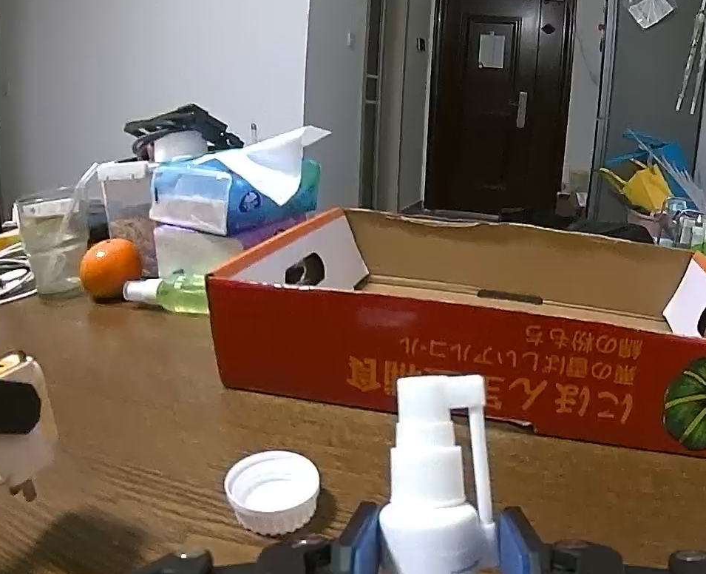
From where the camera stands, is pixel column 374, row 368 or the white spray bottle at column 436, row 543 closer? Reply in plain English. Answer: The white spray bottle at column 436, row 543 is closer.
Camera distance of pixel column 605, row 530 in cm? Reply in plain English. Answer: The camera is 20.1cm from pixel column 605, row 530.
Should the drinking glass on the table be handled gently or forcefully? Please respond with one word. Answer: Gently
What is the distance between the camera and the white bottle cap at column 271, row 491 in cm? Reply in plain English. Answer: About 21.9cm from the camera.
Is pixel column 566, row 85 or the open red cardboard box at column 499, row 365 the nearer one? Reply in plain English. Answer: The open red cardboard box at column 499, row 365 is closest.
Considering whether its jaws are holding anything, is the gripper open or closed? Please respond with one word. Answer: Closed
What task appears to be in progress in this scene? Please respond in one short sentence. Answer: The gripper appears to be handling a white spray nozzle above a table.
